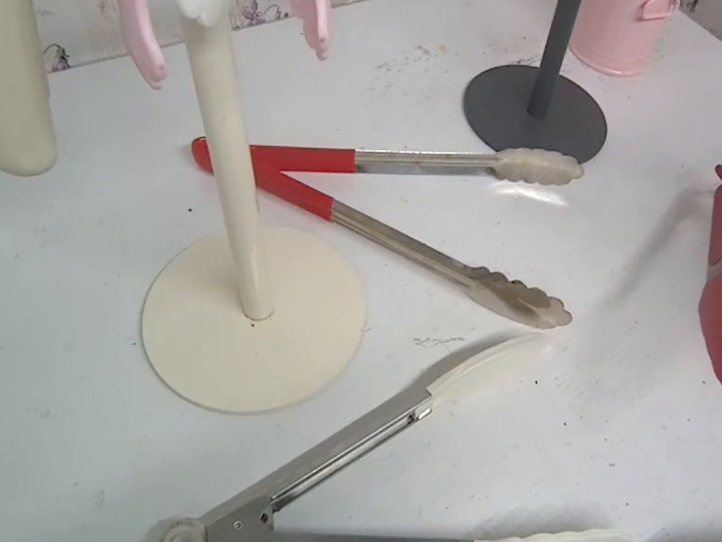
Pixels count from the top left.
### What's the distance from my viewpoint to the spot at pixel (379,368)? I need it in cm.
41.2 cm

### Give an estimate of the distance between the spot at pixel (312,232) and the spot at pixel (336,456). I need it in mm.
168 mm

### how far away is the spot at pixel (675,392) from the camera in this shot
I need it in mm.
403 mm

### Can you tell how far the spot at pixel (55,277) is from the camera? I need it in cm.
44.9 cm

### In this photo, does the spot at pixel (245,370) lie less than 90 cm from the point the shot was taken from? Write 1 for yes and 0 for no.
1

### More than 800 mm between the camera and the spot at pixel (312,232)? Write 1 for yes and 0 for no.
0

